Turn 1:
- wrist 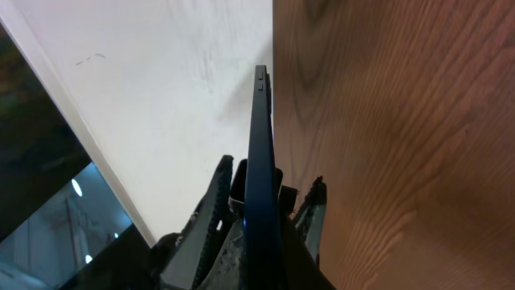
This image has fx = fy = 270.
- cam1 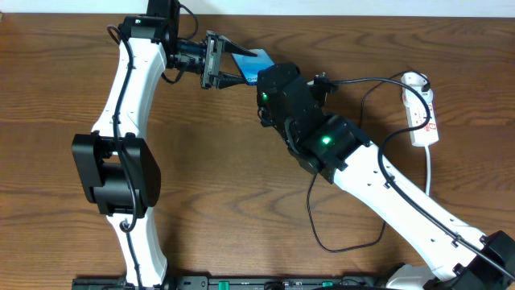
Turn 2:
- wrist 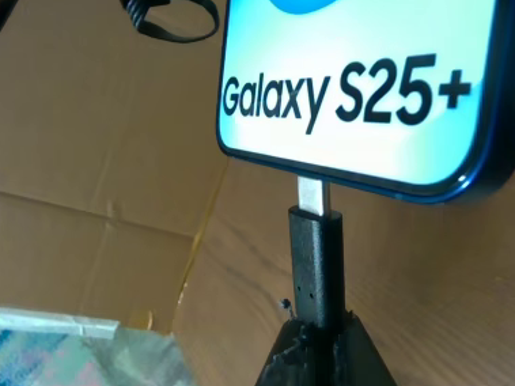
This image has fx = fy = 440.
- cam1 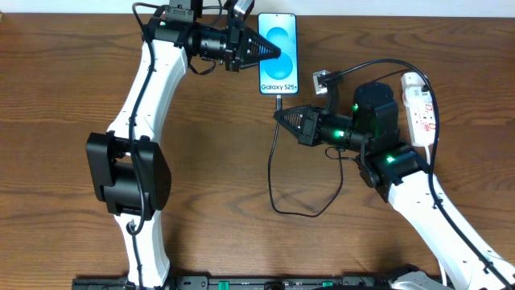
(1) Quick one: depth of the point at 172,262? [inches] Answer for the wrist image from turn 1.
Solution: 5.9 inches
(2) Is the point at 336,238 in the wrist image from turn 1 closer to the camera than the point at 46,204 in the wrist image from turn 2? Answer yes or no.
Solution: Yes
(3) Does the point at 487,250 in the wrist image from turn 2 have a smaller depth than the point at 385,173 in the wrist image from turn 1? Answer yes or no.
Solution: Yes
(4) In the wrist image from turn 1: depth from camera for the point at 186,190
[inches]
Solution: 24.1 inches
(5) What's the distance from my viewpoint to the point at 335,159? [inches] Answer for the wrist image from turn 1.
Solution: 20.1 inches
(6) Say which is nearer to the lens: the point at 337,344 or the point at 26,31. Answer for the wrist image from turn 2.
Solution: The point at 337,344
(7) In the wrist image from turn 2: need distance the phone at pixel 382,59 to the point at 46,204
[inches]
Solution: 33.8 inches
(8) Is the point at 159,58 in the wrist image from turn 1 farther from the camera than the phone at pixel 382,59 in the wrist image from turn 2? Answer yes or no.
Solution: Yes
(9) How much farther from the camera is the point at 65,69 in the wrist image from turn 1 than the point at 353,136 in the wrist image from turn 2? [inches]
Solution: 11.4 inches
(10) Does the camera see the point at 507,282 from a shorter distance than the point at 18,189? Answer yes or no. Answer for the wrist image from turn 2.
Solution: Yes
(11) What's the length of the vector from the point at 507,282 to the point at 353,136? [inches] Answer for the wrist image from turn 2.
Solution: 12.3 inches
